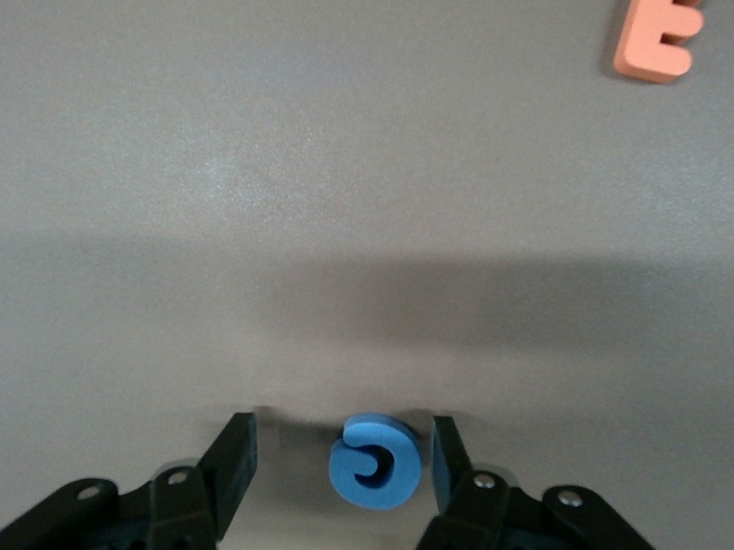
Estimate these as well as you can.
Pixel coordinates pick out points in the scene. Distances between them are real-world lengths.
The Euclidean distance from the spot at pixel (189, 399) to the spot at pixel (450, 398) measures 9.4 cm.
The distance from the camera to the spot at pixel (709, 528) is 15.7 cm.
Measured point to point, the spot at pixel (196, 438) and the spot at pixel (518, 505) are 11.3 cm apart.
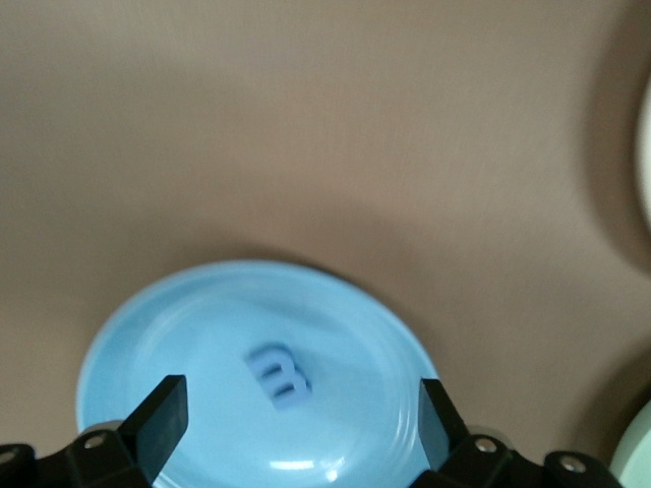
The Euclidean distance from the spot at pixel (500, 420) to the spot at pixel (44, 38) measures 30.7 cm.
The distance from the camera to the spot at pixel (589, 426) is 23.2 cm.
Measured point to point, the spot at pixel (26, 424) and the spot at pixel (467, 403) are 26.4 cm apart.
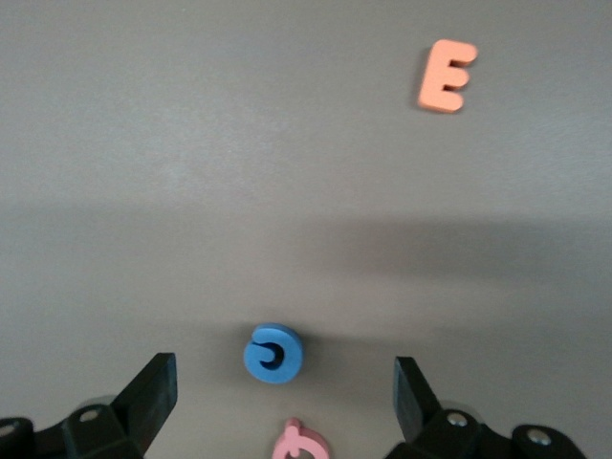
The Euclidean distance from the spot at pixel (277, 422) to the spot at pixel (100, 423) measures 13.3 cm.
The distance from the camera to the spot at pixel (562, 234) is 19.0 cm.
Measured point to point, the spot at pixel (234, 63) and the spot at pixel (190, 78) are 2.5 cm apart.
